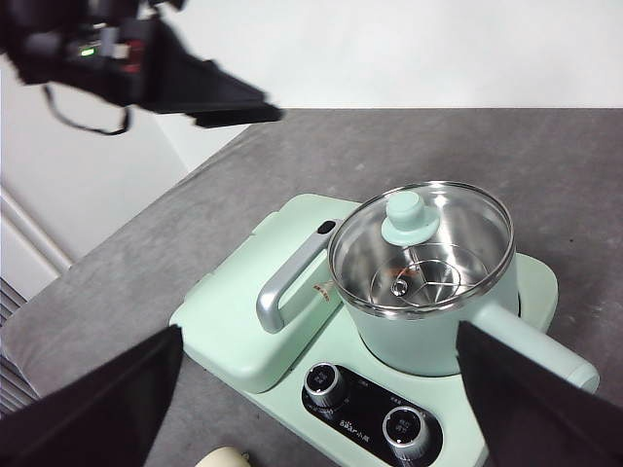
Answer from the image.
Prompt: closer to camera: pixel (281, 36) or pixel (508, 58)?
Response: pixel (508, 58)

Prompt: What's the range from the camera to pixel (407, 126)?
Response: 823 mm

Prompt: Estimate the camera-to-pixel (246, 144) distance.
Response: 1023 mm

